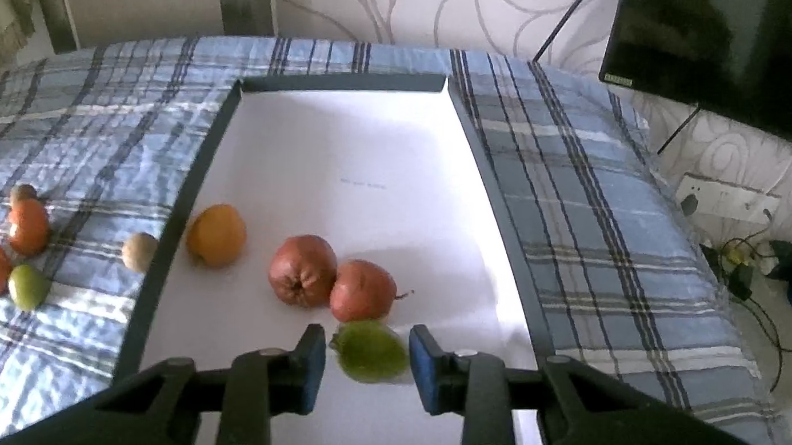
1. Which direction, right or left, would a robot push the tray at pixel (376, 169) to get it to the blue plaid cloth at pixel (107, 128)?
left
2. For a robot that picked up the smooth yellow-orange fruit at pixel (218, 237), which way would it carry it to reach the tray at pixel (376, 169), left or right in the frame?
right
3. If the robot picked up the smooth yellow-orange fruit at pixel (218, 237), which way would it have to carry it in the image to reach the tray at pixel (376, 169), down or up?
up
